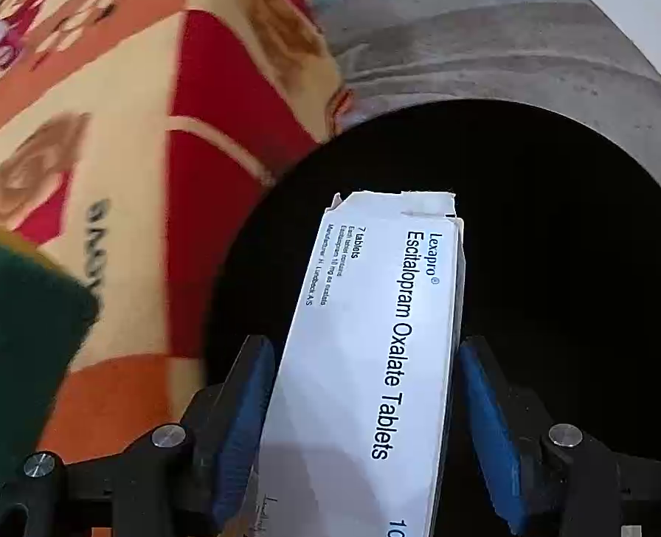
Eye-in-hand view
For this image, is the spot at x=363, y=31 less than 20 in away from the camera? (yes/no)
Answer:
No.
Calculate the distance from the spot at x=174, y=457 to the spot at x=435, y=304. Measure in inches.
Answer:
Best guess: 2.8 in.
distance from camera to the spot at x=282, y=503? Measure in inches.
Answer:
Approximately 3.7 in.
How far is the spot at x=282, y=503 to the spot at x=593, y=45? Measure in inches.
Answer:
I get 38.1 in.
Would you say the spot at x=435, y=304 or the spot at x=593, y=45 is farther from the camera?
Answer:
The farther one is the spot at x=593, y=45.
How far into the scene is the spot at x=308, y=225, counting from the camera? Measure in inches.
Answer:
Approximately 8.8 in.
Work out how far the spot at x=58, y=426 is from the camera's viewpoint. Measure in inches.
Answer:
I'd estimate 7.3 in.
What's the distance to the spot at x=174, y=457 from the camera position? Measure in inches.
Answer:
The depth is 2.9 in.
